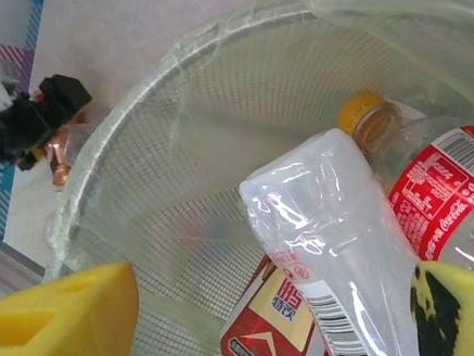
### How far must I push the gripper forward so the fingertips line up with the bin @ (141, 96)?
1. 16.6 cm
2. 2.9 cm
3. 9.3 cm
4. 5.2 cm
3

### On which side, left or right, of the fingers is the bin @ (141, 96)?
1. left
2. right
1

